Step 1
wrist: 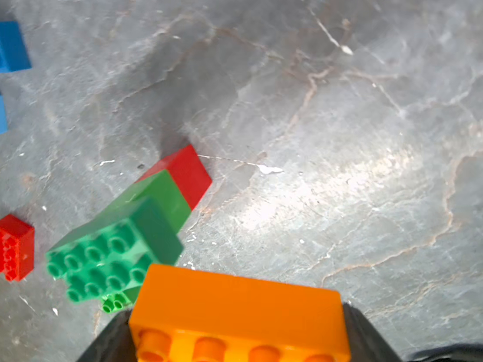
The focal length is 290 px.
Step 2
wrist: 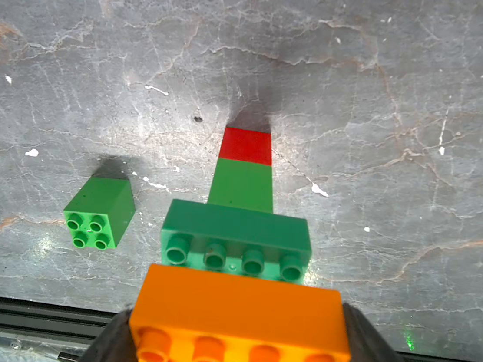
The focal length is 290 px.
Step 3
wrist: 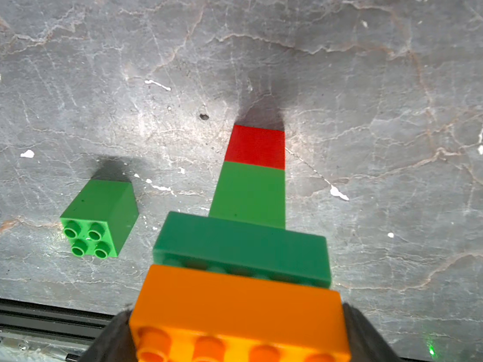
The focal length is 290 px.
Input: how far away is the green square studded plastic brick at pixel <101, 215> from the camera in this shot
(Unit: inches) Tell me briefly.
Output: Depth: 7.4 in.
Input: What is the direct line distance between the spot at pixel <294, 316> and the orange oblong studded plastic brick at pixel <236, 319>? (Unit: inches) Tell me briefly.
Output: About 0.7 in apart.
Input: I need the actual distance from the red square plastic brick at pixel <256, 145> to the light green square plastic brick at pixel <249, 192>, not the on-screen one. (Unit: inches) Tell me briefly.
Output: 1.5 in or so.
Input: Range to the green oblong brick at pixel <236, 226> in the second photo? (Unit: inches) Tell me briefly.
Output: 5.0 in or so.
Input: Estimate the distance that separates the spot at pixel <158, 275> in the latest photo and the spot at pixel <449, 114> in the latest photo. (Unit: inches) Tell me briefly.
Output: Close to 6.7 in.
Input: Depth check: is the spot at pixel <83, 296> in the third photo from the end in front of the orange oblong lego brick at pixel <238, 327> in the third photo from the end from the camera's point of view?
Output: no
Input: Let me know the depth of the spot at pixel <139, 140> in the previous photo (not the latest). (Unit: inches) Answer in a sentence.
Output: The camera is 8.3 in from the spot at pixel <139, 140> in the previous photo (not the latest).
